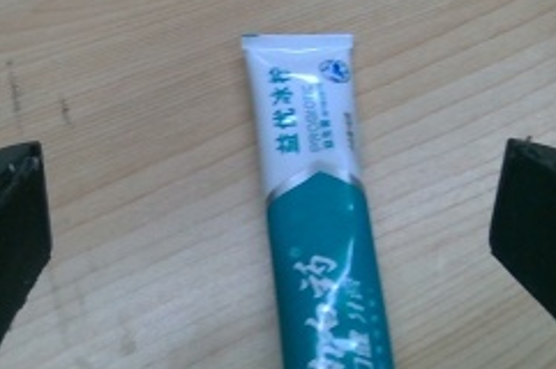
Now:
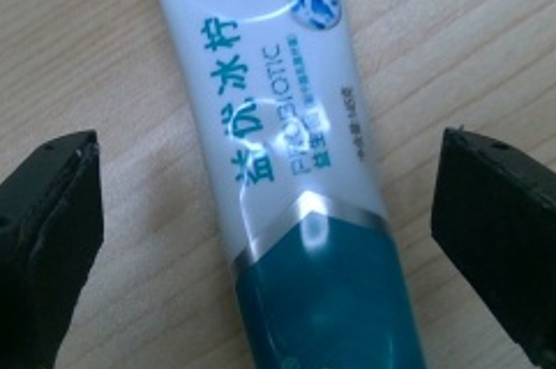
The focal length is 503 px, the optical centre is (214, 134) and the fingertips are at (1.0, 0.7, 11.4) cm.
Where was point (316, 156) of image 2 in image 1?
[325, 142]
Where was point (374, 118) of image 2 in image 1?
[364, 144]
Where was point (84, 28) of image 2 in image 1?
[194, 72]
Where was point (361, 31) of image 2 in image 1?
[360, 95]
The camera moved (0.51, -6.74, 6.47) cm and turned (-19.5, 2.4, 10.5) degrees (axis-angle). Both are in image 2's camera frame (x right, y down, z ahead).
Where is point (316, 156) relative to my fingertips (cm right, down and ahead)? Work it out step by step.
In image 1: (325, 142)
Lens distortion: small
With the camera's turn undone = (325, 142) rotated by (19.5, -2.4, -10.5) degrees = (292, -54)
Shift in y = -54 - 156 = -210 px
Pixels from centre = -54 - 134 = -188 px
Depth = (focal length * move down - pixels from centre * move ahead) / shift = (503 * (-6.74) - (-188) * 6.47) / (-210) = (-3390.22 - (-1216.36)) / (-210) = -2173.86 / (-210) = 10.4 cm
Right of the camera = (x - centre x) * depth / focal length = (316 - 214) * 10.4 / 503 = 2.1 cm
Down from the camera = (y - centre y) * depth / focal length = (156 - 134) * 10.4 / 503 = 0.5 cm
From the fingertips = (right, down, depth) - fingertips = (2.1, 0.5, 10.4) - (1.0, 0.7, 11.4) = (1.1, -0.2, -1.0) cm
Is that point where the fingertips would close? yes
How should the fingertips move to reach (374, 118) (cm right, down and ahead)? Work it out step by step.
In image 1: (364, 144)
Lens distortion: small
With the camera's turn undone = (364, 144) rotated by (19.5, -2.4, -10.5) degrees = (333, -59)
Shift in y = -59 - 118 = -177 px
Pixels from centre = -59 - 134 = -193 px
Depth = (focal length * move down - pixels from centre * move ahead) / shift = (503 * (-6.74) - (-193) * 6.47) / (-177) = (-3390.22 - (-1248.71)) / (-177) = -2141.51 / (-177) = 12.1 cm
Right of the camera = (x - centre x) * depth / focal length = (374 - 214) * 12.1 / 503 = 3.8 cm
Down from the camera = (y - centre y) * depth / focal length = (118 - 134) * 12.1 / 503 = -0.4 cm
From the fingertips = (right, down, depth) - fingertips = (3.8, -0.4, 12.1) - (1.0, 0.7, 11.4) = (2.8, -1.1, 0.7) cm
Is that point where the fingertips would close? maybe
